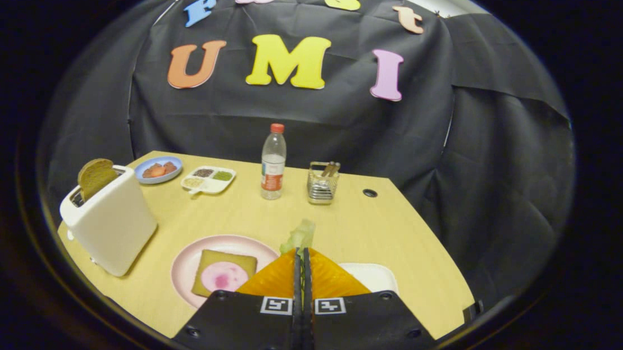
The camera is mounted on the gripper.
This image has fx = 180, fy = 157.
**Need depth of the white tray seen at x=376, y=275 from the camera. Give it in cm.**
I'd say 28.2 centimeters.

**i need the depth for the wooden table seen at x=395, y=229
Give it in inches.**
Somewhere near 17.6 inches.

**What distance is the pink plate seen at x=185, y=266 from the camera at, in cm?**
I'd say 21.5 centimeters.

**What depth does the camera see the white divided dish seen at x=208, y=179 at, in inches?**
Looks like 20.6 inches.

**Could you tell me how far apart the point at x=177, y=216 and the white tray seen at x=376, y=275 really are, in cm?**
~47.7 centimeters

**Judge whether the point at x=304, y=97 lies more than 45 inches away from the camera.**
no

